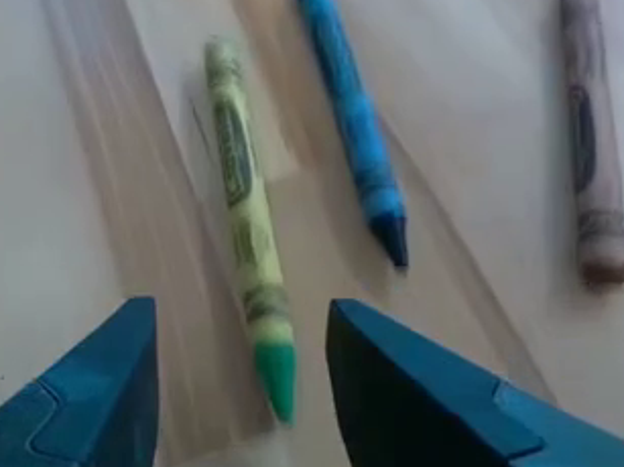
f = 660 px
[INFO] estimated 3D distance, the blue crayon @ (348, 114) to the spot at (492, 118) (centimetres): 3.0
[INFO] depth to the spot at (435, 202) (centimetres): 13.2
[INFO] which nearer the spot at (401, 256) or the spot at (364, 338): spot at (364, 338)
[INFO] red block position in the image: Red block not found.
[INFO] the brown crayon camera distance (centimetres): 13.8
